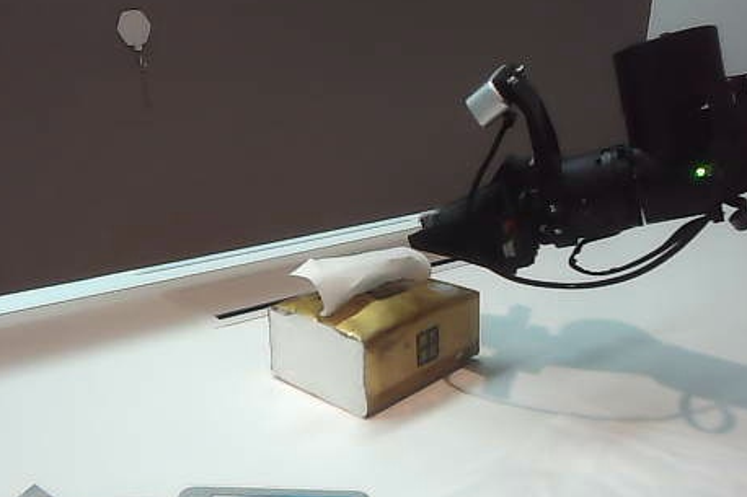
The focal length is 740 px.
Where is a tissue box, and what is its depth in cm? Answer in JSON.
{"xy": [400, 336], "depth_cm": 51.4}
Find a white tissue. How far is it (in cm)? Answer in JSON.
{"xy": [338, 277], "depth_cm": 51.6}
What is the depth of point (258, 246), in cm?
82.6
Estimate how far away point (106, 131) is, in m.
0.694
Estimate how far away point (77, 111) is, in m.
0.674
